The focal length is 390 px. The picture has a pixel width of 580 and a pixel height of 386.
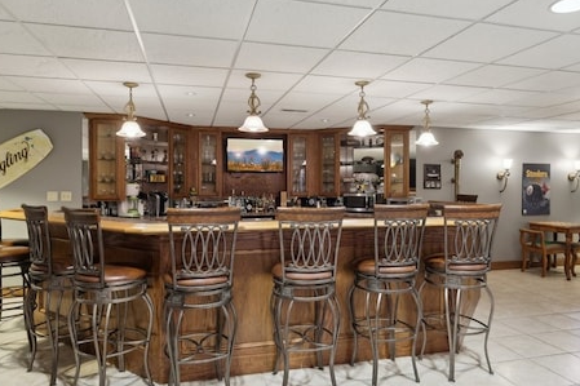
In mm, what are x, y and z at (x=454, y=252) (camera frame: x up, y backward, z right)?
(-537, -3505, 1488)

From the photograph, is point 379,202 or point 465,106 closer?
point 465,106

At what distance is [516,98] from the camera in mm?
4578

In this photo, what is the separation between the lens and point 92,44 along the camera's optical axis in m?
2.83

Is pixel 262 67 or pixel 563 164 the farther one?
pixel 563 164

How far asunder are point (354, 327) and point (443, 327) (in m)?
0.93

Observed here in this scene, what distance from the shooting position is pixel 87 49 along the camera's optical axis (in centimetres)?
294

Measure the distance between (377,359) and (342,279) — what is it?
686 millimetres

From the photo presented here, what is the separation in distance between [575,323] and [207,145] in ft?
19.4

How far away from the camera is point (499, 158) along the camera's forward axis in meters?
7.18

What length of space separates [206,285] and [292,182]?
16.0 feet

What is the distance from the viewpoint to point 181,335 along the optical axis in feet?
9.68

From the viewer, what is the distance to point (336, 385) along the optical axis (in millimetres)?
2810

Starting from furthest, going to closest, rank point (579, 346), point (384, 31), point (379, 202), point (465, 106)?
point (379, 202) → point (465, 106) → point (579, 346) → point (384, 31)

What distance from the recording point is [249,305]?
3.10 meters

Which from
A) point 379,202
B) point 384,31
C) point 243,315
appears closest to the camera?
point 384,31

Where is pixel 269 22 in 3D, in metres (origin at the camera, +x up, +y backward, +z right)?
(1.08, -2.42, -0.13)

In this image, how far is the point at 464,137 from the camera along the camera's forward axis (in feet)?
23.0

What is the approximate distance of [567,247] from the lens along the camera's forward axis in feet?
21.4

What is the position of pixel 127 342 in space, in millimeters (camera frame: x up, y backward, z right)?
(-1076, -2806, -1170)

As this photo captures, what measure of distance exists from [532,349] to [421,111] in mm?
3208

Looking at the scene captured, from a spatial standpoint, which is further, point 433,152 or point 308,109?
point 433,152

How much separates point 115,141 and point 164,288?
12.0ft
